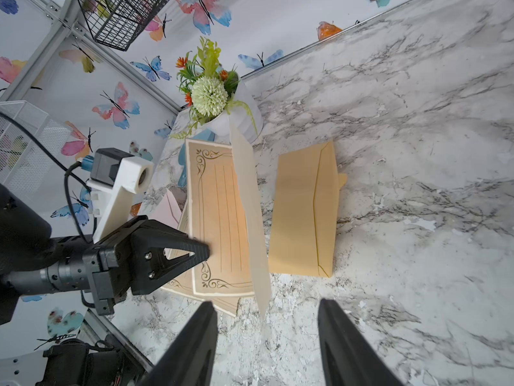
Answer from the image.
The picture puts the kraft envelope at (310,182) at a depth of 36.0cm.
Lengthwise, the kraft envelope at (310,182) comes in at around 21.2cm.
